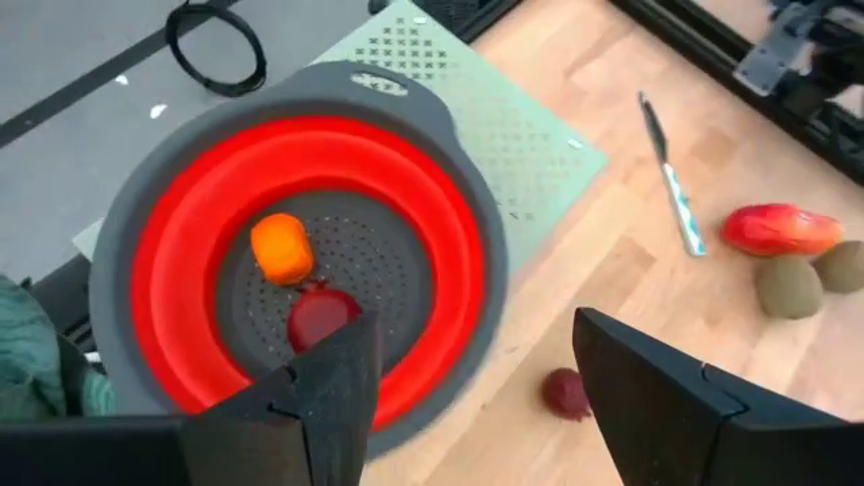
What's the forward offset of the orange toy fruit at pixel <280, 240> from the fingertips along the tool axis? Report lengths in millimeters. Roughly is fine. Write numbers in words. One hundred forty-seven millimetres.
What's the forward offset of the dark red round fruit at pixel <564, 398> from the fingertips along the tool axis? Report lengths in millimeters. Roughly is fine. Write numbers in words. Two hundred thirty-three millimetres.
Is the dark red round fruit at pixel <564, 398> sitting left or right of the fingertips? Right.
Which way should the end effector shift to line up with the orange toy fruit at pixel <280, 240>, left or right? Left.
